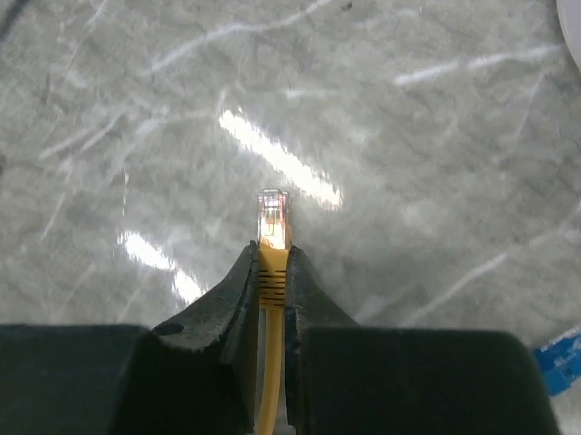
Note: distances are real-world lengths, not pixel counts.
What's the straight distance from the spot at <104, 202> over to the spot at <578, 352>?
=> 18.9 centimeters
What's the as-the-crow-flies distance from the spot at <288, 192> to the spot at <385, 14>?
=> 8.1 centimeters
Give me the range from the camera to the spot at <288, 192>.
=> 15.5 centimeters
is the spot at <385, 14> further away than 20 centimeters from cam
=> No
